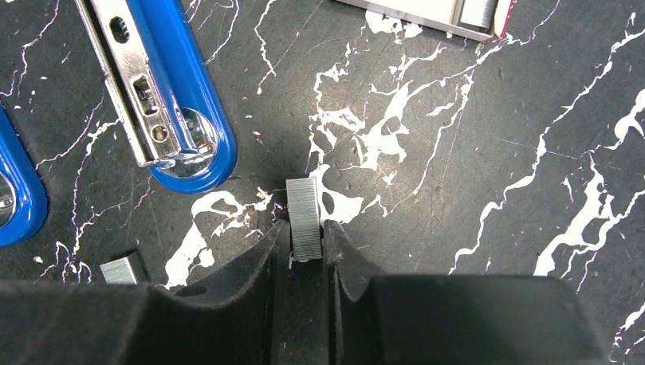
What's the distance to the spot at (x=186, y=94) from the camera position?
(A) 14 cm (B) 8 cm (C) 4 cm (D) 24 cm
(A) 14 cm
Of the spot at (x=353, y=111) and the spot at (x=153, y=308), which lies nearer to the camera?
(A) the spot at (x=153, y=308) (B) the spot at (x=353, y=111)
(A) the spot at (x=153, y=308)
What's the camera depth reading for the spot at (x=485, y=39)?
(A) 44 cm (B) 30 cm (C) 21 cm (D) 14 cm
(D) 14 cm
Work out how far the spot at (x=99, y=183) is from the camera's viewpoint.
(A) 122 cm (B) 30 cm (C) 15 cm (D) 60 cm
(C) 15 cm
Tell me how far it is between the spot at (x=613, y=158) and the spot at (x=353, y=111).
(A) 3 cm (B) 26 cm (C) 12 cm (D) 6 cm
(C) 12 cm
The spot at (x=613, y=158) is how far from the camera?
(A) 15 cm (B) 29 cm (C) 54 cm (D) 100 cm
(A) 15 cm
